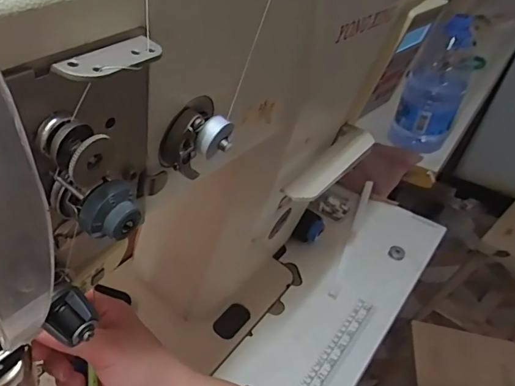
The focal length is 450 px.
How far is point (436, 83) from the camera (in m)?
0.807
